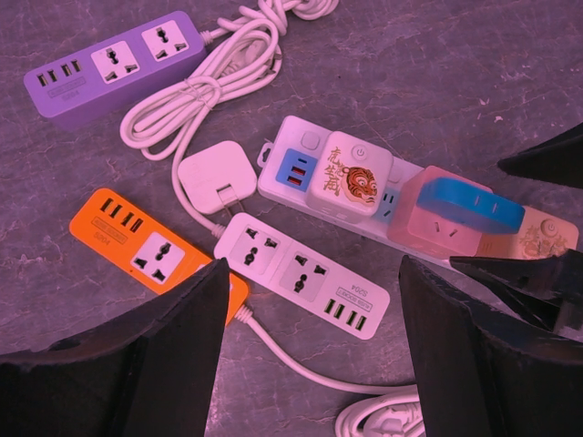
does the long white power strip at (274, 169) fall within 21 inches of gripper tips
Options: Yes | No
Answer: Yes
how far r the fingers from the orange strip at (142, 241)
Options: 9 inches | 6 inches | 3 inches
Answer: 9 inches
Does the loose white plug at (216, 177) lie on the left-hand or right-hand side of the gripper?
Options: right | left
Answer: left
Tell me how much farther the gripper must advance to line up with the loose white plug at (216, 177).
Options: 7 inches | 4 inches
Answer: 7 inches
